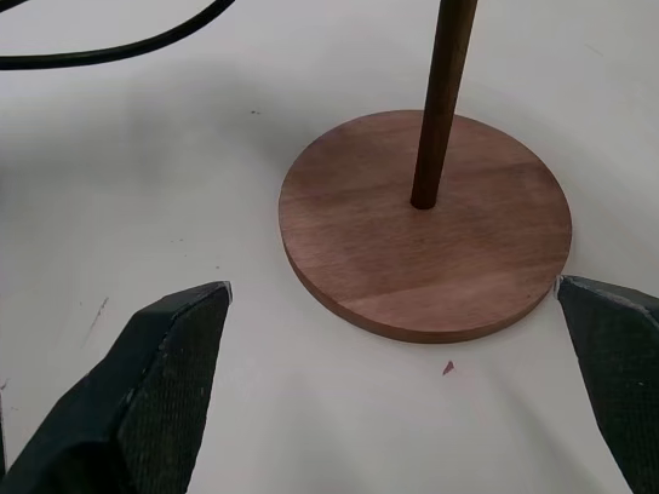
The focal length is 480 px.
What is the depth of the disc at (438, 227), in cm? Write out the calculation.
Physical size ≈ 13.9 cm
Edges: (280, 227), (571, 227)
Apparent size = 571 − 280 = 291 px
Distance = focal length × physical size / apparent size = 480 × 13.9 / 291 = 22.9 cm
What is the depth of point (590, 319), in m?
0.087
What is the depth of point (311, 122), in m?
0.283
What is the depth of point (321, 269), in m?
0.212
